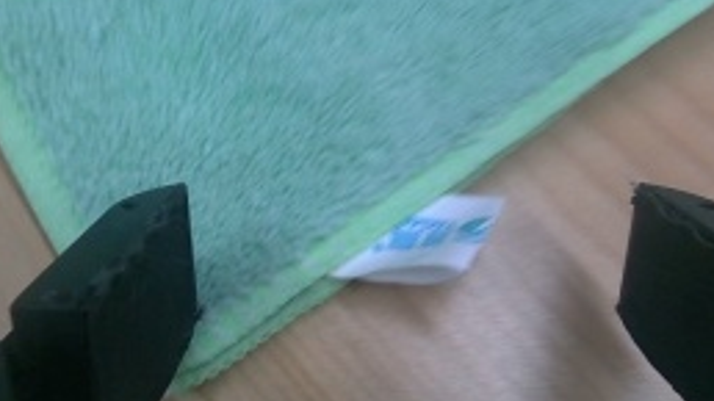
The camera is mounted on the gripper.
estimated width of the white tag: 1.3 centimeters
